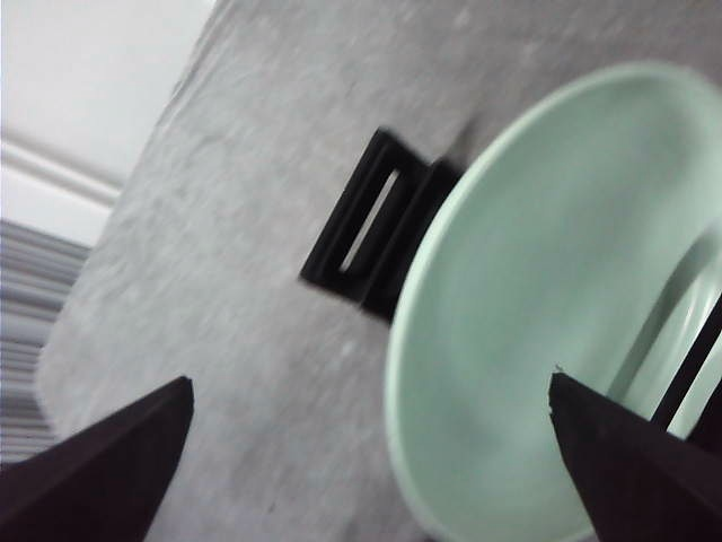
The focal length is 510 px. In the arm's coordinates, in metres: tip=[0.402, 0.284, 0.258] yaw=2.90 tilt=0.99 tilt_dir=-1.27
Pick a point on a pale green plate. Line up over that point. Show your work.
Pale green plate: pixel (547, 256)
Spot straight below the gripper: (617, 456)
Offset right in the picture ≈ 0.019 m, after correcting for the viewing angle (in raw pixels, the point is left of the landing spot)
Offset up in the picture ≈ 0.066 m
Picture right, in the arm's axes = (cos(yaw), sin(yaw)) = (cos(2.90), sin(2.90)) = (-0.971, 0.239)
Picture up, in the arm's axes = (-sin(yaw), cos(yaw)) = (-0.239, -0.971)
Move = offset right × picture right + offset up × picture up = 0.019 × (-0.971, 0.239) + 0.066 × (-0.239, -0.971) = (-0.034, -0.060) m
Target = tip + move = (0.402, 0.284) + (-0.034, -0.060) = (0.368, 0.224) m
Length of the move = √((-0.034)² + (-0.060)²) = 0.069 m
Lined up already (within 0.02 m)? 0.069 ≥ 0.02, so no
